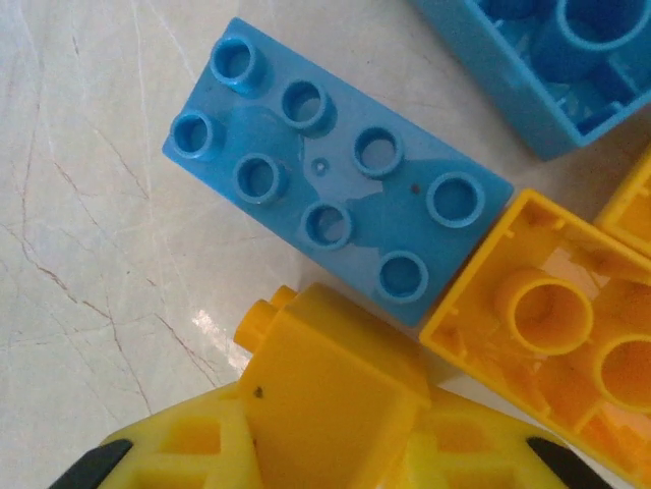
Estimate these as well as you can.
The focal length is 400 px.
<question>Depth to the blue brick near [336, 219], please. Reply in plain English.</question>
<answer>I'd estimate 74 millimetres.</answer>
<question>Who's farther from the camera here, the small yellow brick near [326, 372] or pixel [210, 32]? Reply in plain English.</question>
<answer>Pixel [210, 32] is further.</answer>
<question>From the camera's point of view, which is nearer: pixel [128, 443] or pixel [135, 21]? Reply in plain English.</question>
<answer>Pixel [128, 443] is the nearer one.</answer>
<question>How far off is pixel [309, 152] from the blue brick near [336, 219]? Reply in plain English.</question>
<answer>approx 13 millimetres</answer>
